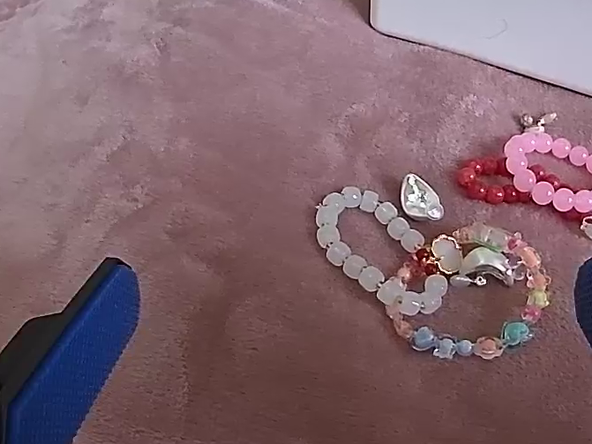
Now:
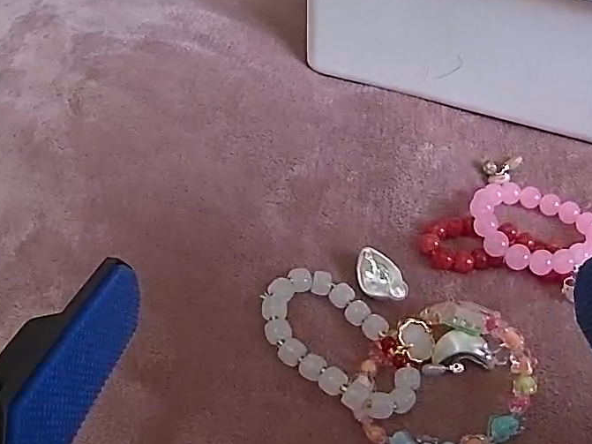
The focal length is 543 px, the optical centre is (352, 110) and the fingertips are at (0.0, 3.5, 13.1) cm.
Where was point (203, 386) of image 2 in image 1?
[259, 273]
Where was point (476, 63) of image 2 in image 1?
[522, 29]
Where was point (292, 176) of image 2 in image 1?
[351, 113]
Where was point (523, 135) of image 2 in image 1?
[560, 95]
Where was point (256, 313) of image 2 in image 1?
[311, 219]
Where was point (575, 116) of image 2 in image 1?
out of view
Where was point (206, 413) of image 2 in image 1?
[259, 295]
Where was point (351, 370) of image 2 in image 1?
[388, 272]
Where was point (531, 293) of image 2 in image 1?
[553, 227]
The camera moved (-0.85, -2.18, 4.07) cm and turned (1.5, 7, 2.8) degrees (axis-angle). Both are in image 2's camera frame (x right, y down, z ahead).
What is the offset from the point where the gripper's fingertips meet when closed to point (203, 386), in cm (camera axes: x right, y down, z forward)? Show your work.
In image 1: (259, 273)
Lens distortion: too large to triangulate
Depth ≈ 17.2 cm
Right of the camera ≈ -5.4 cm
Down from the camera ≈ 9.9 cm
From the fingertips = (right, down, depth) - fingertips = (-5.4, 9.9, 17.2) - (0.0, 3.5, 13.1) = (-5.4, 6.4, 4.1) cm
Between the fingers? no
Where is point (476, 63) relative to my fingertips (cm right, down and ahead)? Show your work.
In image 1: (522, 29)
Lens distortion: too large to triangulate
Depth ≈ 31.1 cm
Right of the camera ≈ 7.3 cm
Down from the camera ≈ -2.7 cm
From the fingertips = (right, down, depth) - fingertips = (7.3, -2.7, 31.1) - (0.0, 3.5, 13.1) = (7.3, -6.2, 18.0) cm
Between the fingers? no
